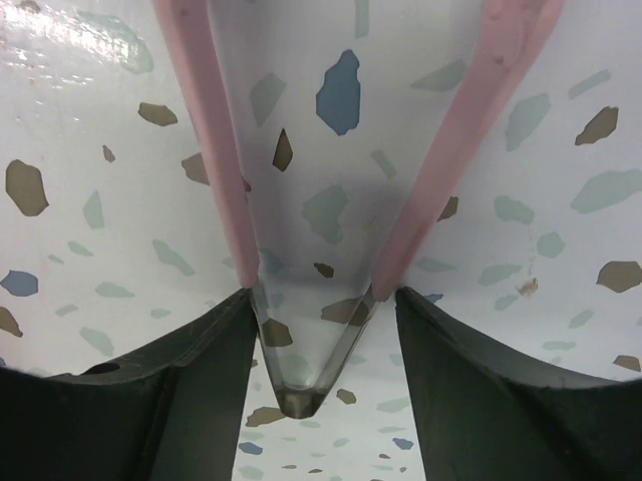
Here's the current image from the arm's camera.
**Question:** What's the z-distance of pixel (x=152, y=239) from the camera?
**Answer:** around 135 millimeters

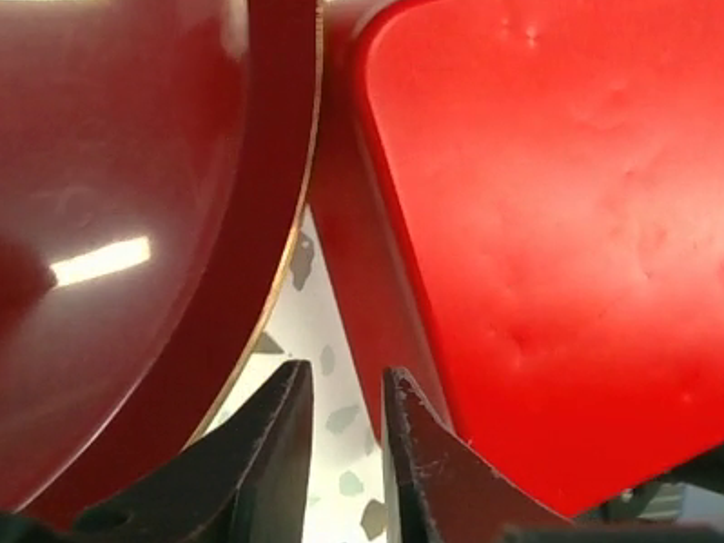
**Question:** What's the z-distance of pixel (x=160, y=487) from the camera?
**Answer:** around 83 millimeters

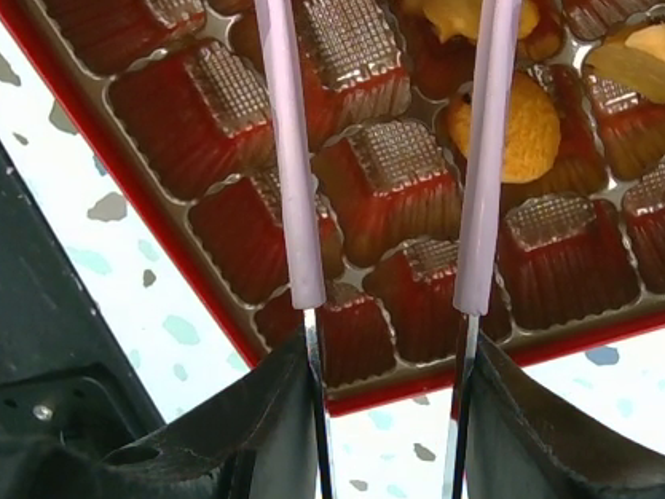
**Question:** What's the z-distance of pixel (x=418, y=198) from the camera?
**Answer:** around 229 millimeters

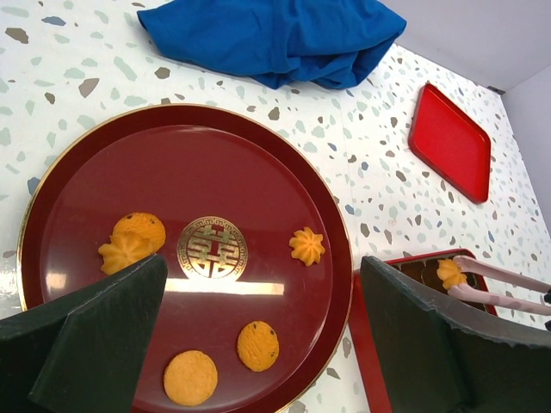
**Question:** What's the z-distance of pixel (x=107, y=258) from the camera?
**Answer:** around 271 millimeters

